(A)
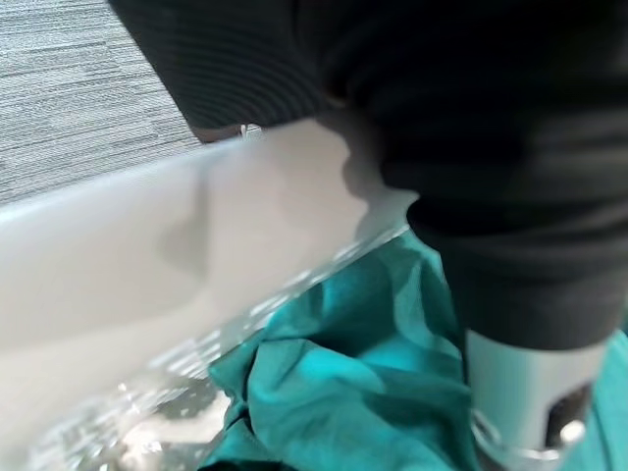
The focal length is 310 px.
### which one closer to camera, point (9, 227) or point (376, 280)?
Point (9, 227)

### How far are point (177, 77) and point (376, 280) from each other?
95mm

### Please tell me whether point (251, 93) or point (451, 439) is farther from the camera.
Point (451, 439)

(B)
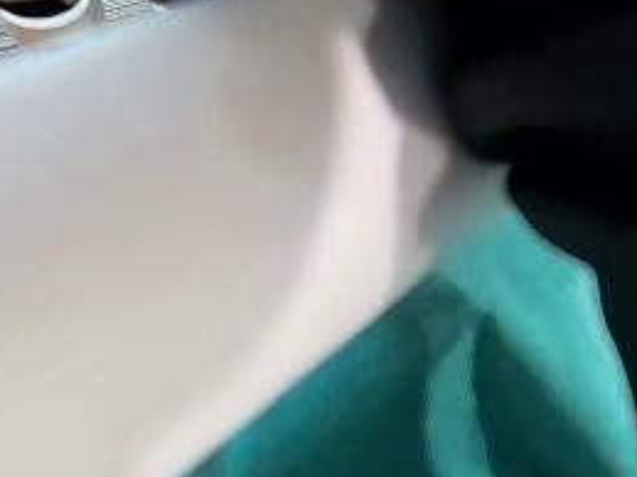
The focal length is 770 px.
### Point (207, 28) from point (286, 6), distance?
7mm

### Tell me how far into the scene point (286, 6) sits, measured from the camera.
66mm

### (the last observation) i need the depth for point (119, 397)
61mm

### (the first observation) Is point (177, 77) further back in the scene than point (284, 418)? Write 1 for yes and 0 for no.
0

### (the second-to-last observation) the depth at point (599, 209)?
45mm

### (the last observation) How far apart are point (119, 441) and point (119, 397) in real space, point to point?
4mm

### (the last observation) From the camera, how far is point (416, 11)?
70mm

